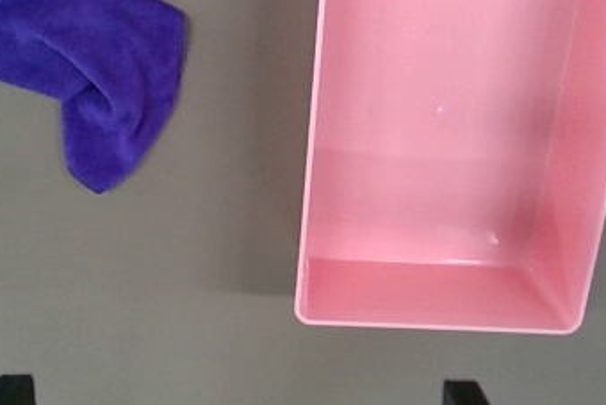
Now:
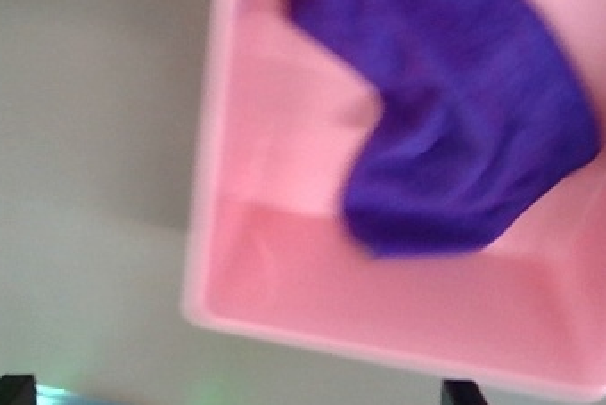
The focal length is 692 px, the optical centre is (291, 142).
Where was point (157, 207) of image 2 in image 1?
[241, 275]
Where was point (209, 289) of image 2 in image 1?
[303, 300]
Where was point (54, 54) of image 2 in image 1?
[172, 164]
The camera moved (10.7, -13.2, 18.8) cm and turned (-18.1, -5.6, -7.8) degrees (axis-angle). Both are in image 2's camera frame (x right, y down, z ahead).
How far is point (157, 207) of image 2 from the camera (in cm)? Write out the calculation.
In image 1: (241, 275)
Lens distortion: small
Corrected for the turn = (241, 275) rotated by (18.1, 5.6, 7.8) degrees = (307, 51)
Disparity in y = 51 - 207 = -156 px
Pixels from centre = 51 - 142 = -91 px
Depth = (focal length * move down - pixels from centre * move ahead) / disparity = (692 * (-13.2) - (-91) * 18.8) / (-156) = (-9134.4 - (-1710.8)) / (-156) = -7423.6 / (-156) = 47.6 cm
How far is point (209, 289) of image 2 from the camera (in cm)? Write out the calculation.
In image 1: (303, 300)
Lens distortion: small
Corrected for the turn = (303, 300) rotated by (18.1, 5.6, 7.8) degrees = (364, 84)
Disparity in y = 84 - 289 = -205 px
Pixels from centre = 84 - 142 = -58 px
Depth = (focal length * move down - pixels from centre * move ahead) / disparity = (692 * (-13.2) - (-58) * 18.8) / (-205) = (-9134.4 - (-1090.4)) / (-205) = -8044 / (-205) = 39.2 cm
